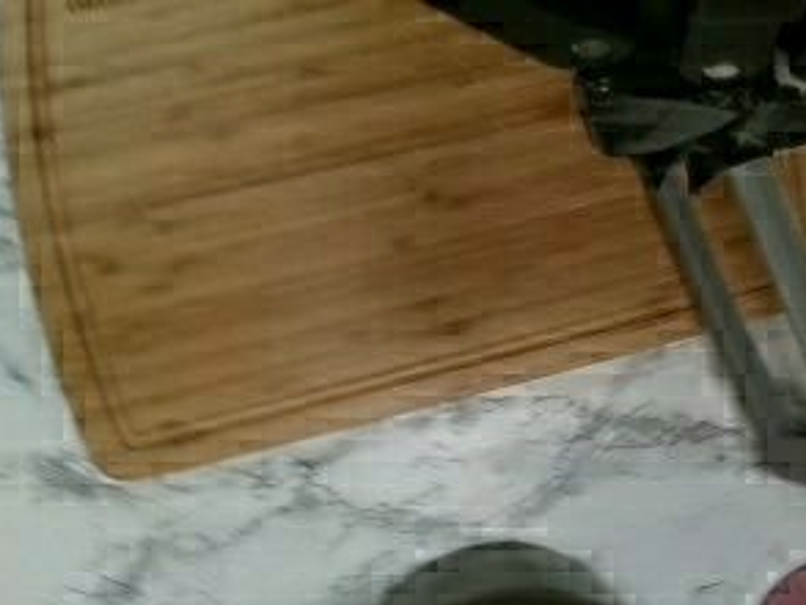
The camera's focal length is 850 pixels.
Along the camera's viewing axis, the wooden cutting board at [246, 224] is 44.4cm out.
